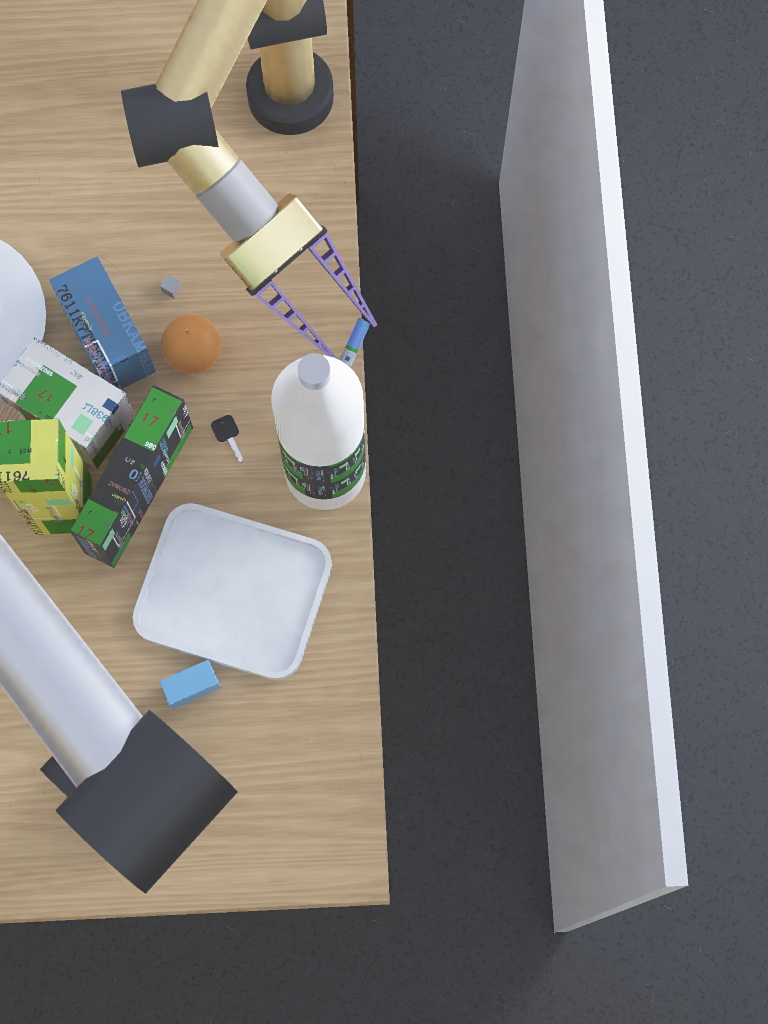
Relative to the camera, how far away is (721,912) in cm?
249.5

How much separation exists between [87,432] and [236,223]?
0.275 metres

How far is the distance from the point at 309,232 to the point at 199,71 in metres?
0.194

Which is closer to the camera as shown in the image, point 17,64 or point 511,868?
point 17,64

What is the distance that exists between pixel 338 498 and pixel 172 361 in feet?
0.777

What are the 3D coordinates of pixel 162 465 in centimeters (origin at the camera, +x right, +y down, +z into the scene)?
(-23.7, -5.0, 180.5)

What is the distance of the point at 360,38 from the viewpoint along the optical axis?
290.3 cm

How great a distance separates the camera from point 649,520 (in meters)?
1.595

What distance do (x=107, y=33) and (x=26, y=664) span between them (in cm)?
101.5

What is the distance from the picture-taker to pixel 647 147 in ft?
9.334

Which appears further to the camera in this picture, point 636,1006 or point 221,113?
point 636,1006

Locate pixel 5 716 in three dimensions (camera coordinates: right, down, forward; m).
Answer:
(-0.396, 0.214, 1.767)

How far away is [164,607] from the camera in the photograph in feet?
5.892

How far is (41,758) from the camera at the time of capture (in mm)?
1754

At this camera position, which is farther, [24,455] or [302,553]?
[302,553]

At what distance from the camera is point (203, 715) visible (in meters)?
1.767

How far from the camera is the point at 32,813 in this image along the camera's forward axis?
1.739 meters
